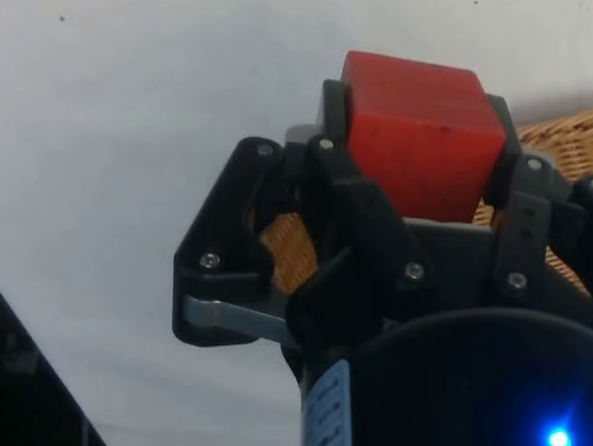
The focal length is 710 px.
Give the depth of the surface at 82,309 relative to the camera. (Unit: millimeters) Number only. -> 646
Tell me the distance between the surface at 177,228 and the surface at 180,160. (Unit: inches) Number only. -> 2.5
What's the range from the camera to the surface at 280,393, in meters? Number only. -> 0.682
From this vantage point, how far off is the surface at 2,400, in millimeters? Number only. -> 1679
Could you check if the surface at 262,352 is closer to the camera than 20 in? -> no
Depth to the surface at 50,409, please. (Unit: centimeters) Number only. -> 166.7
